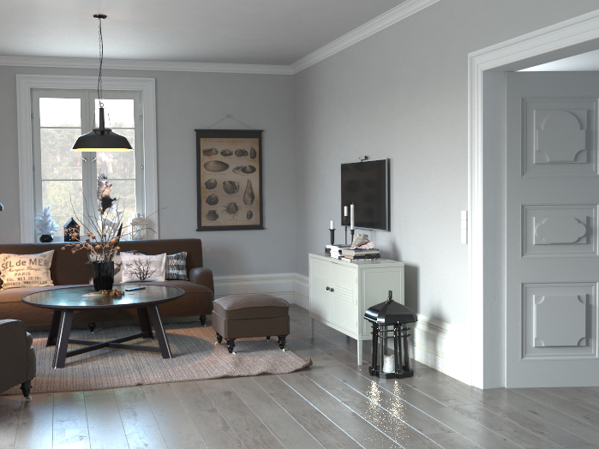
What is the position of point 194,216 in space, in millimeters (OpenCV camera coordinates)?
(-1172, -91, 8489)

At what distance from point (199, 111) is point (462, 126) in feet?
13.1

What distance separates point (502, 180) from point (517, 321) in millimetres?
931

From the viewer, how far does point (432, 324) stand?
5.62 m

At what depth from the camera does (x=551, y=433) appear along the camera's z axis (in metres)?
4.10

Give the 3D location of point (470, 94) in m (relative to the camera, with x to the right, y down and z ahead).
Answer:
(1.12, -0.85, 5.01)

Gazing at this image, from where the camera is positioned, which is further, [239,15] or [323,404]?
[239,15]

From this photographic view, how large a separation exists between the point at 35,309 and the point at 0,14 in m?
2.54

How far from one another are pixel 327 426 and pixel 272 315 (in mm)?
1915

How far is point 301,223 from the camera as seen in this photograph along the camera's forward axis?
28.4ft

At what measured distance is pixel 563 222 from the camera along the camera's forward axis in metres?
4.98

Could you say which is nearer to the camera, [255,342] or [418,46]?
[418,46]

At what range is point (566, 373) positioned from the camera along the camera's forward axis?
199 inches

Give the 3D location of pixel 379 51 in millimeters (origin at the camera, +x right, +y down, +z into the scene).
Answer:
(676, -1466, 6474)

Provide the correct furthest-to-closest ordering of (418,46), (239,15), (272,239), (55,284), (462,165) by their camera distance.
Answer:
(272,239), (55,284), (239,15), (418,46), (462,165)

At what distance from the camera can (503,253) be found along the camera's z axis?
5.01 metres

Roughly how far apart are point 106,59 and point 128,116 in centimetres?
64

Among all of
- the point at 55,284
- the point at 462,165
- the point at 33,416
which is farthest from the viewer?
the point at 55,284

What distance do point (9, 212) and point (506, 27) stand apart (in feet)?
18.0

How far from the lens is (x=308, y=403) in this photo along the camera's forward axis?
4.70 meters

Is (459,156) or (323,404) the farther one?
(459,156)

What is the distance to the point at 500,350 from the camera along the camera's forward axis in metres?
5.03

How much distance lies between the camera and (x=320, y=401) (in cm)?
474
